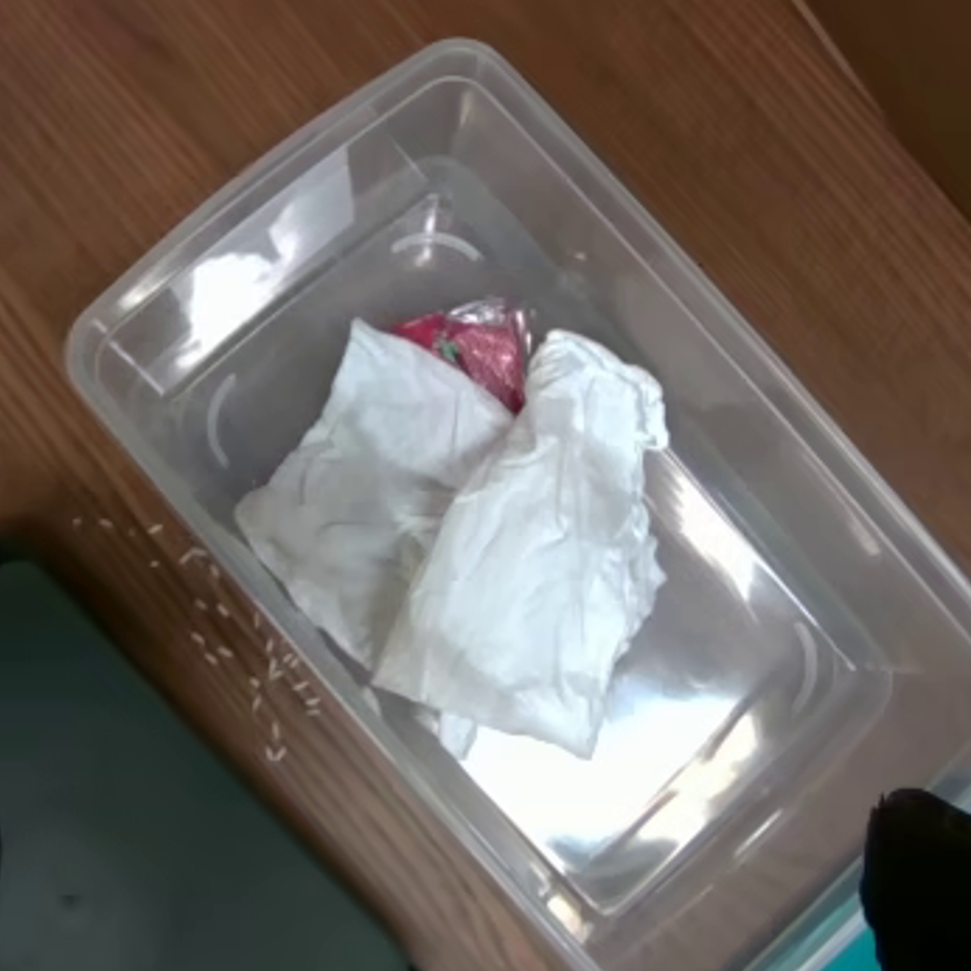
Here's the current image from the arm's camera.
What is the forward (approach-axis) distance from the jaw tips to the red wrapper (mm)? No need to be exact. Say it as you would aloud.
Three hundred nine millimetres

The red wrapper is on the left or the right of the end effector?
Right

